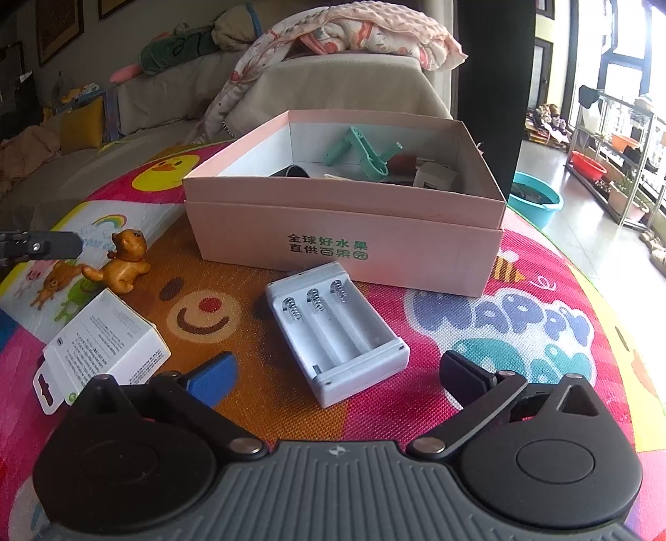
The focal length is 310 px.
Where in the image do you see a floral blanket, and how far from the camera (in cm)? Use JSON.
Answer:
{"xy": [366, 29], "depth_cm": 37.9}

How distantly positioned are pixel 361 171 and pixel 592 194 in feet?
7.443

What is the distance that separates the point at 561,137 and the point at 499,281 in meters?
3.305

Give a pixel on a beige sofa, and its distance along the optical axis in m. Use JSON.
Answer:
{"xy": [333, 87], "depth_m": 0.405}

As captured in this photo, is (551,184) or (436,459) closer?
(436,459)

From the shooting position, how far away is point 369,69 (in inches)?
14.82

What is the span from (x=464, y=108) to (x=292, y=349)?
948 mm

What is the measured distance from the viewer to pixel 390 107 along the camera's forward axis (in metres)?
0.406

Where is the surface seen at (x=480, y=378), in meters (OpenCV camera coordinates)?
(0.047, 0.032, 0.090)

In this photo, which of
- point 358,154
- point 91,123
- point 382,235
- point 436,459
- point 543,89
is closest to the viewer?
point 436,459

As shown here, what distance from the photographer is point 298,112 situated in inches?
12.35

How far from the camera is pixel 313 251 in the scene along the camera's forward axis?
191 millimetres

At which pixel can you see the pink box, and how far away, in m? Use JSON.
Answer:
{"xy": [345, 246], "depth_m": 0.182}

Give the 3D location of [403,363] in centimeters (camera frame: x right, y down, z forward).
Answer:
(3.2, 4.0, 14.5)

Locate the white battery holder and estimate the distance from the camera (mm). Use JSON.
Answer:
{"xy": [335, 328], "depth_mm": 160}

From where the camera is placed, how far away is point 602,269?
103.6cm

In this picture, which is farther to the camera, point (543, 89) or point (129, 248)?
point (543, 89)

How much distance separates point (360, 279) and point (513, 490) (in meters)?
0.164

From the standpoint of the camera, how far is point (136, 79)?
97.0cm

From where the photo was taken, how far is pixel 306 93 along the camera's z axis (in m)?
0.418

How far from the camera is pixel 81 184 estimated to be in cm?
68.4

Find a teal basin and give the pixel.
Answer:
(537,199)
